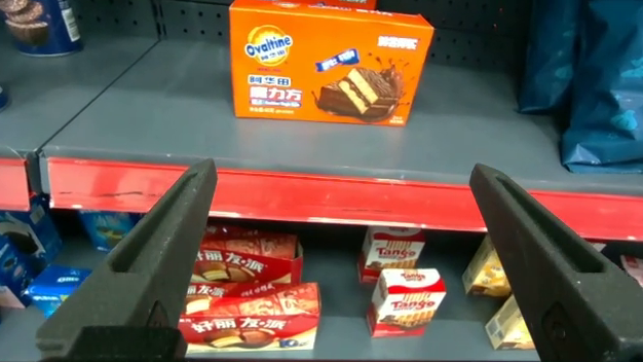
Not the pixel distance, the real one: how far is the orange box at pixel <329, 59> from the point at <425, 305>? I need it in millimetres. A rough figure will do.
418 mm.

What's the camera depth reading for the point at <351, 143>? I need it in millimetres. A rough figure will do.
312 mm.

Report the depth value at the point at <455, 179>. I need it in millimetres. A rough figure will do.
290 mm.

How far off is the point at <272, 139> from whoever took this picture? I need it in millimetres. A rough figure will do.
305 mm.

